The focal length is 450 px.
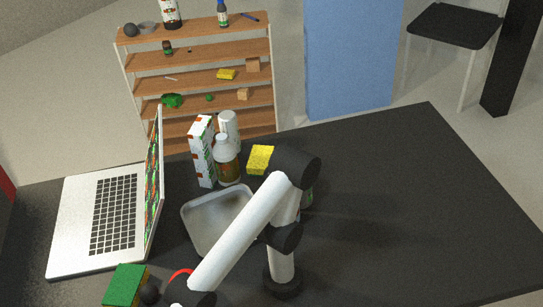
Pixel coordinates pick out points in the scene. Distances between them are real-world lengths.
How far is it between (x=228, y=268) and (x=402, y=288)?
1.327 feet

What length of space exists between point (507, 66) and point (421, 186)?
165.2 cm

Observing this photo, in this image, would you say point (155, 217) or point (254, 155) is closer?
point (155, 217)

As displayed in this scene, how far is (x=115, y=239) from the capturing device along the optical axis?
113.3 centimetres

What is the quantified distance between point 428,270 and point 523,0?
1845mm

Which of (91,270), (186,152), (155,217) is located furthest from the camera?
(186,152)

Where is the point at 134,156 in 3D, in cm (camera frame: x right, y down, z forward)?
(-80.8, 1.7, 267.7)

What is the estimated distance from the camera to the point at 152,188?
1106mm

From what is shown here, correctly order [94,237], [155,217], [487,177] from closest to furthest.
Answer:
[155,217], [94,237], [487,177]

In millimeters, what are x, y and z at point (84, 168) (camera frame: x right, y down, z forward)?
(-1078, 87, 2629)

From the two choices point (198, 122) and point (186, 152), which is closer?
point (198, 122)

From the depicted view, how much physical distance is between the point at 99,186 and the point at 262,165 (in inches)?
18.11

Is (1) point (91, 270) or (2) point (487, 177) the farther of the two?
(2) point (487, 177)

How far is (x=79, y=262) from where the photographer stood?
109.1 centimetres

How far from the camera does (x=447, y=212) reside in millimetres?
1139

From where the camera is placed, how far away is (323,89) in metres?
2.65

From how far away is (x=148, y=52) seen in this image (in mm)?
2346

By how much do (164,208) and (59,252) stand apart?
272 millimetres

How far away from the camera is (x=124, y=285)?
100.8cm

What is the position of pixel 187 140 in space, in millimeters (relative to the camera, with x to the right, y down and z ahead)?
(-504, -79, 2724)

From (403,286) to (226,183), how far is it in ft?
1.72

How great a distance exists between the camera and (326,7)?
2.31 meters

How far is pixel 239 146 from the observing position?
1339 mm
